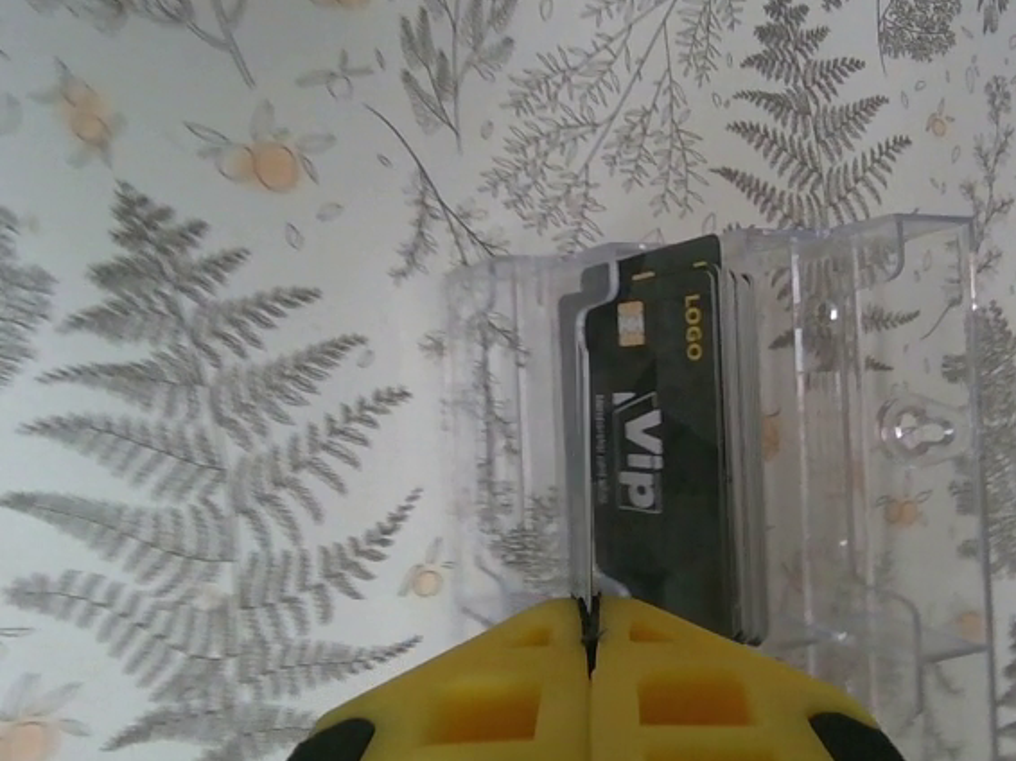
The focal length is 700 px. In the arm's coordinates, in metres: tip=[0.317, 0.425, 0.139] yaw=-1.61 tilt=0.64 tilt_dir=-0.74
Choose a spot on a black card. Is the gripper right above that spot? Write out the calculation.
Black card: at (656, 460)
Going straight down, the gripper lands at: (401, 510)
Gap right in the picture: about 0.051 m
Gap up in the picture: about 0.015 m
Picture right, in the arm's axes = (cos(yaw), sin(yaw)) = (cos(-1.61), sin(-1.61)) = (-0.039, -0.999)
Picture up, in the arm's axes = (-sin(yaw), cos(yaw)) = (0.999, -0.039)
Move = gap right * picture right + gap up * picture up = 0.051 * (-0.039, -0.999) + 0.015 * (0.999, -0.039) = (0.013, -0.052) m
New position = tip + move = (0.317, 0.425) + (0.013, -0.052) = (0.330, 0.373) m
Length of the move = sqrt(0.013^2 + (-0.052)^2) = 0.054 m
Lined up (within 0.02 m)? 0.054 >= 0.02, so no
